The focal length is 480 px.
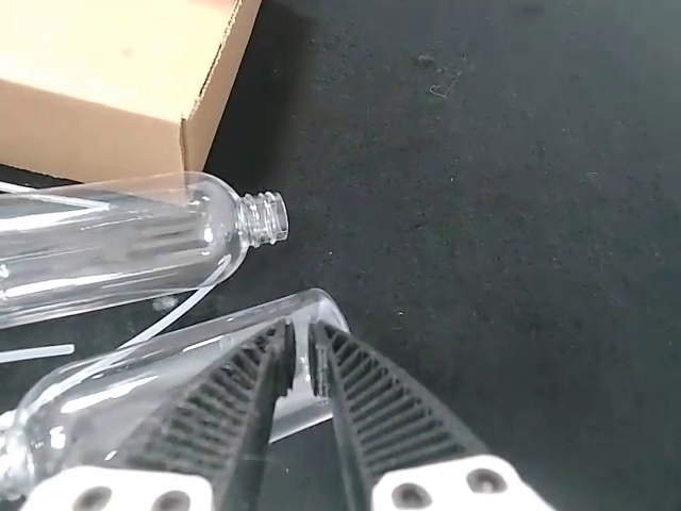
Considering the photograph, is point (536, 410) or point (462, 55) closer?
point (536, 410)

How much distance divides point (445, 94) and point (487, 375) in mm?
139

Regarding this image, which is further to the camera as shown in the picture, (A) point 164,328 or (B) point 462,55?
(B) point 462,55

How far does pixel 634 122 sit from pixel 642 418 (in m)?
0.158

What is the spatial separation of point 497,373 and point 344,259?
0.246 ft

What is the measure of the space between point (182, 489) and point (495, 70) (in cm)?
25.0

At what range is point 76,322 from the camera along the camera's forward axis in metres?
0.166

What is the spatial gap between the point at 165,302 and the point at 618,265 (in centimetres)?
19.8

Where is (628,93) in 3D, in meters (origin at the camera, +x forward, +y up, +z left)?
(0.272, 0.088, -0.165)

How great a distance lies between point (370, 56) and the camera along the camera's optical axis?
0.243m

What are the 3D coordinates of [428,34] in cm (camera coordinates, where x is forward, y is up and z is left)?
(25.8, 11.4, -5.0)

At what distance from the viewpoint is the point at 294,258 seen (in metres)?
0.192

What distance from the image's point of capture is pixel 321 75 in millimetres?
232

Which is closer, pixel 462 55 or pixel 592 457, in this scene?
pixel 592 457

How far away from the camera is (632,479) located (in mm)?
183

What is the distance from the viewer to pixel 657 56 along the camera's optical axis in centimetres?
28.8

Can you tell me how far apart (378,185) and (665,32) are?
0.235m

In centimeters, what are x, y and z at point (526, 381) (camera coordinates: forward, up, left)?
(19.1, -5.2, -7.6)

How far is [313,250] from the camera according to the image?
195mm

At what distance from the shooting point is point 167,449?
3.21 inches

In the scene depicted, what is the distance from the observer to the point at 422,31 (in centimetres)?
25.8
